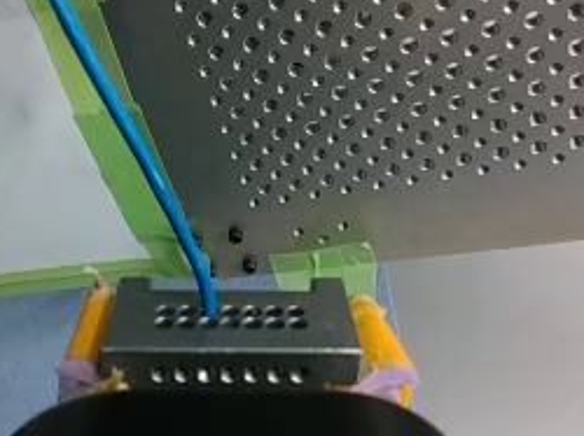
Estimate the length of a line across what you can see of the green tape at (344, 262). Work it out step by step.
Real size ~ 7.1 cm
Opposite edges: (274, 270), (377, 270)
Size in pixels = 377 - 274 = 103 px
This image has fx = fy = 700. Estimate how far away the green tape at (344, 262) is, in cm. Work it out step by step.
Distance = focal length * real size / size in pixels = 700 * 7.1 / 103 = 48.3 cm
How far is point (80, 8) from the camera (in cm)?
38.2
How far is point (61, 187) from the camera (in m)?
0.477
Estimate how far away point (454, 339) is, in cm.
69.0
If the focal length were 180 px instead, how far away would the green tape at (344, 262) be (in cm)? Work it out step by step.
Distance = focal length * real size / size in pixels = 180 * 7.1 / 103 = 12.4 cm
